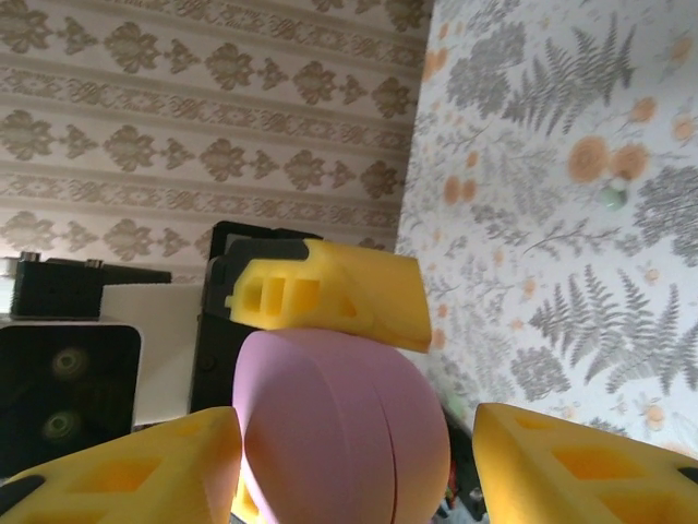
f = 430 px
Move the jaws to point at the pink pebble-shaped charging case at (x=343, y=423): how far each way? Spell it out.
Left by zero centimetres, then up by two centimetres.
